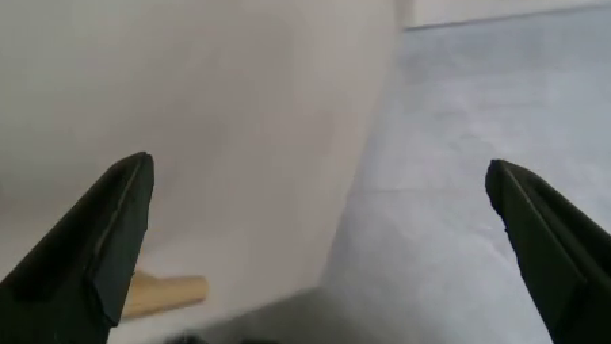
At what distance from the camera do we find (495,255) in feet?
2.151

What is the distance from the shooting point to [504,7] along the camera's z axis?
56.2 cm

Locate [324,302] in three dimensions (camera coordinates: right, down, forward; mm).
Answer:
(29, 208, 701)

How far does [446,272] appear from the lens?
0.666 meters

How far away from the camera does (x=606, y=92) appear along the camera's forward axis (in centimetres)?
65.6

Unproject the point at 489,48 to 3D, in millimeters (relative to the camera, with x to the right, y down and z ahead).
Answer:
(284, -192, 697)

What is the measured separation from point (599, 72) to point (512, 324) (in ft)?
1.270

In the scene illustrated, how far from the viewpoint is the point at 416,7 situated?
0.557 meters

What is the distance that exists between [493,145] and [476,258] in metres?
0.173

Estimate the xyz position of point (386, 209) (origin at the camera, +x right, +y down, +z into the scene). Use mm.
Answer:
(127, 59, 705)

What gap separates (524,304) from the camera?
635 millimetres

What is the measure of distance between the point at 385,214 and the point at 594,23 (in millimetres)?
412

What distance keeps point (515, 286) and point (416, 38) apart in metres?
0.409

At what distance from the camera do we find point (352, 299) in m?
0.691

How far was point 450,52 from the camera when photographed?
0.712m

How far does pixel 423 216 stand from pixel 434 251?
0.182ft

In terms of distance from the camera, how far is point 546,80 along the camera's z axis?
2.221ft

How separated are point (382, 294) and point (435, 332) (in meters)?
0.092
